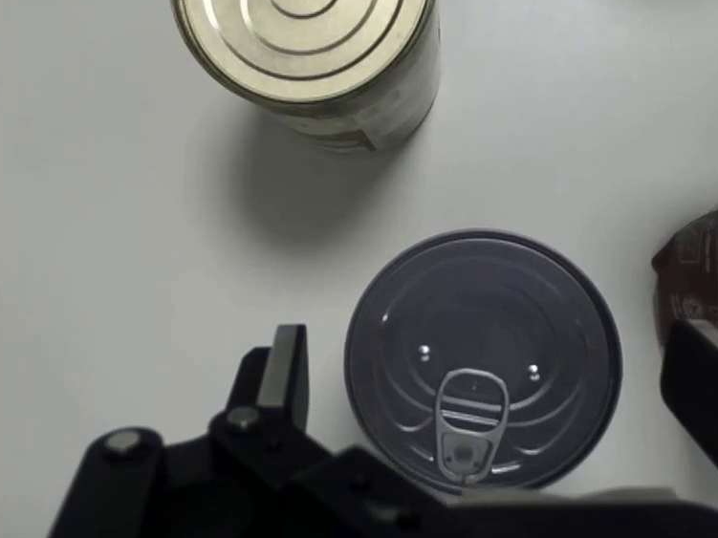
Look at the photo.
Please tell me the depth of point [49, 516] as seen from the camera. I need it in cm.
roughly 31.2 cm
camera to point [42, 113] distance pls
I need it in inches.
roughly 11.9 in
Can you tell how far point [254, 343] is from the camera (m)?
roughly 0.294 m
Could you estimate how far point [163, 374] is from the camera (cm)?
roughly 30.0 cm
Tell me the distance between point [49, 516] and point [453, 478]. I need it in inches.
roughly 8.9 in
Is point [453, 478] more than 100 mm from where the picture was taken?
yep
